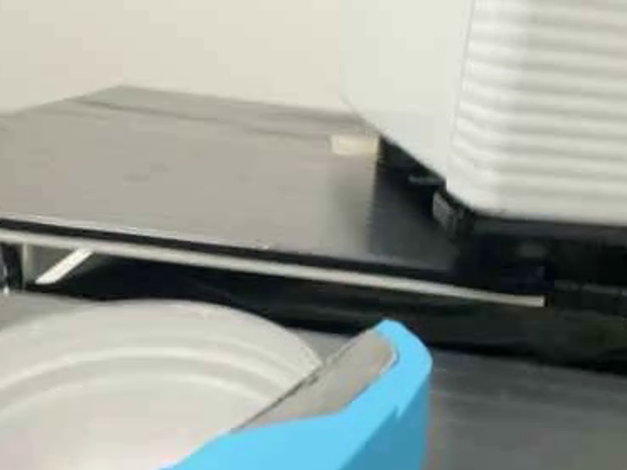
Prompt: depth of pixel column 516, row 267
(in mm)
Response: Pixel column 516, row 267 sits about 364 mm away.

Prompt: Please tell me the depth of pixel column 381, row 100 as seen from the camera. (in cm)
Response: It's about 48.5 cm away.

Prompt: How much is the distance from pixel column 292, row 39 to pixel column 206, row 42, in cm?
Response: About 10.3 cm.

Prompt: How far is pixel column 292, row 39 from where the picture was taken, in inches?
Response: About 36.1 in from the camera.

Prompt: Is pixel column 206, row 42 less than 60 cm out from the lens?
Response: no

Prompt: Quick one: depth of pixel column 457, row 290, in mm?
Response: The camera is 358 mm from pixel column 457, row 290.

